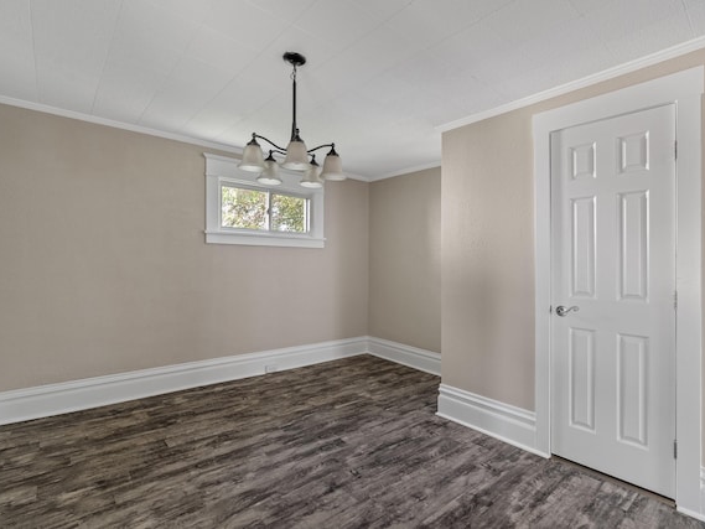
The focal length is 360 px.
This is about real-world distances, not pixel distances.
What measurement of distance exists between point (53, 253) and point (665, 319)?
444 centimetres

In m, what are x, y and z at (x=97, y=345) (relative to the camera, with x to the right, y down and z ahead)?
(-2.27, 0.72, 3.29)

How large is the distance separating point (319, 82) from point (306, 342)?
3.15 metres

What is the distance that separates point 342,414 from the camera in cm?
314

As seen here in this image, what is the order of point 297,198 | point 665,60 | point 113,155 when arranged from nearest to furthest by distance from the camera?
point 665,60, point 113,155, point 297,198

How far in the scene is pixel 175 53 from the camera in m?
2.16

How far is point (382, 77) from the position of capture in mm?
2382

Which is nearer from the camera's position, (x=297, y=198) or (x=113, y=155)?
(x=113, y=155)

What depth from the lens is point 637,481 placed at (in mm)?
2090

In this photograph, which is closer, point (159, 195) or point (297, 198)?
point (159, 195)

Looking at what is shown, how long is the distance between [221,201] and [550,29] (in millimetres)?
3344

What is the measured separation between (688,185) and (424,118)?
1.83m

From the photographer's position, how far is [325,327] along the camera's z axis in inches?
191

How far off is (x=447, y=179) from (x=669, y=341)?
1.91 m

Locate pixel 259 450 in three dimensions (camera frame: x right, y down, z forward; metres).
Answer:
(-0.64, 1.29, 2.54)

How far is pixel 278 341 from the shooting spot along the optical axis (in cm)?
440

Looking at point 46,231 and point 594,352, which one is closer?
point 594,352

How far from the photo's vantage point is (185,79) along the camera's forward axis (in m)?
2.48

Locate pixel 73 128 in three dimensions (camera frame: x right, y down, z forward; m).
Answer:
(-2.40, -1.18, 3.19)

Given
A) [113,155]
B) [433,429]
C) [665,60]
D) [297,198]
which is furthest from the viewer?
[297,198]

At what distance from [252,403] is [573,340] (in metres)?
2.72

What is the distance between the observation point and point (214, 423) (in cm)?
297

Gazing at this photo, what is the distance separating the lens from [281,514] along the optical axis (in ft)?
6.21
